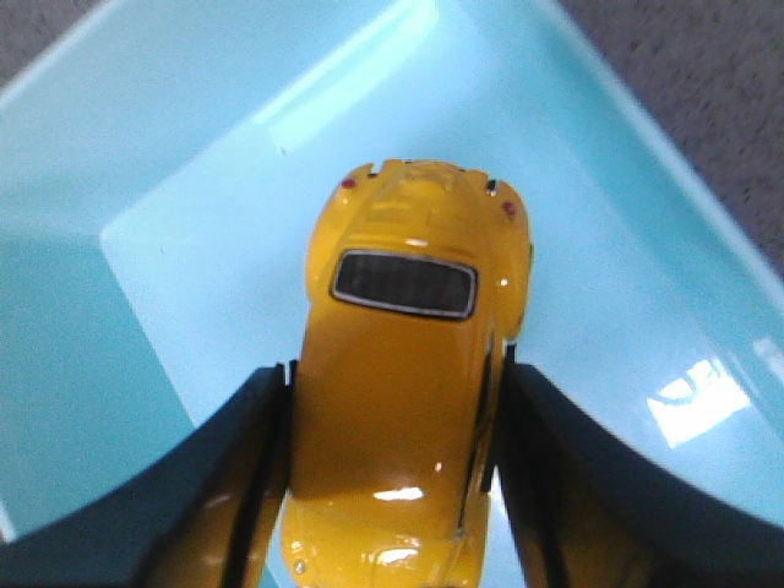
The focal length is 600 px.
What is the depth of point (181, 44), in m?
0.215
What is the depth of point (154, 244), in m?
0.304
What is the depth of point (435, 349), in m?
0.110
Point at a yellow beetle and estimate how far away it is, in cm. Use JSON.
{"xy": [420, 251], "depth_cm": 11.4}
